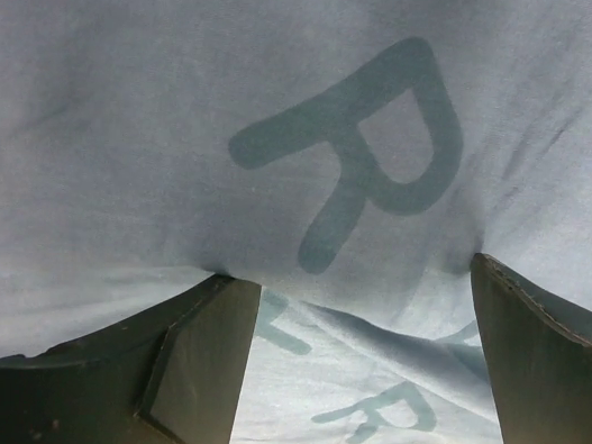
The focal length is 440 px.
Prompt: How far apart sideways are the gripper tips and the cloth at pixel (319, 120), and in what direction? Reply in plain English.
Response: Lining my fingers up with the cloth takes a sideways move of 0.5 in left.

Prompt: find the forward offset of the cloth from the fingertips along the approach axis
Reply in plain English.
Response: The remaining forward travel before the fingers are even with the cloth is 0.4 in.

